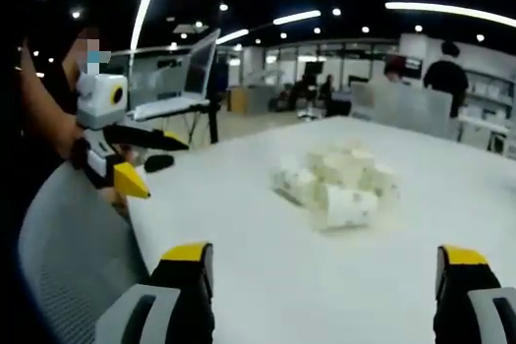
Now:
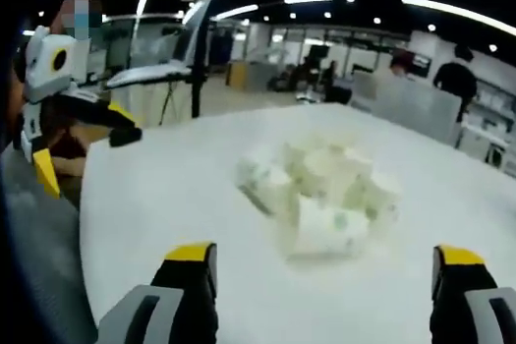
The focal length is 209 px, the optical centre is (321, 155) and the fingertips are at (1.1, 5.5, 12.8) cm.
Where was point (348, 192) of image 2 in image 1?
[360, 180]
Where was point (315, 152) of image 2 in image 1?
[331, 155]
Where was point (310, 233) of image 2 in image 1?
[336, 211]
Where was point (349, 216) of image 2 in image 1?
[362, 195]
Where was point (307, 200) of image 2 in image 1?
[332, 187]
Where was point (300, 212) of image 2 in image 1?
[328, 197]
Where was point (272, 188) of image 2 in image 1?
[301, 185]
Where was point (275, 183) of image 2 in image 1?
[303, 181]
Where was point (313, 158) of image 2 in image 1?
[329, 159]
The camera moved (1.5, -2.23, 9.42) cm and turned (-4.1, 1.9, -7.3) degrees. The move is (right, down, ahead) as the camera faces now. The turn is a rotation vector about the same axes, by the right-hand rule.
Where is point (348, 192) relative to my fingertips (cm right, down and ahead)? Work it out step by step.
In image 1: (360, 180)
Lens distortion: small
With the camera's turn undone = (360, 180) rotated by (4.1, -1.9, 7.3) degrees = (350, 169)
Disparity in y = 169 - 192 = -23 px
Pixels from centre = 169 - 155 = 14 px
Depth = (focal length * move down - pixels from centre * move ahead) / disparity = (209 * (-2.23) - 14 * 9.42) / (-23) = (-466.07 - 131.88) / (-23) = -597.95 / (-23) = 26.0 cm
Right of the camera = (x - centre x) * depth / focal length = (348 - 321) * 26.0 / 209 = 3.4 cm
Down from the camera = (y - centre y) * depth / focal length = (192 - 155) * 26.0 / 209 = 4.6 cm
From the fingertips = (right, down, depth) - fingertips = (3.4, 4.6, 26.0) - (1.1, 5.5, 12.8) = (2.3, -0.9, 13.2) cm
Between the fingers? no
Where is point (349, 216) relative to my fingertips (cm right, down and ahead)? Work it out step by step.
In image 1: (362, 195)
Lens distortion: small
With the camera's turn undone = (362, 195) rotated by (4.1, -1.9, 7.3) degrees = (350, 184)
Disparity in y = 184 - 216 = -32 px
Pixels from centre = 184 - 155 = 29 px
Depth = (focal length * move down - pixels from centre * move ahead) / disparity = (209 * (-2.23) - 29 * 9.42) / (-32) = (-466.07 - 273.18) / (-32) = -739.25 / (-32) = 23.1 cm
Right of the camera ≈ 3.2 cm
Down from the camera ≈ 7.0 cm
From the fingertips = (right, down, depth) - fingertips = (3.2, 7.0, 23.1) - (1.1, 5.5, 12.8) = (2.1, 1.5, 10.3) cm
Between the fingers? no
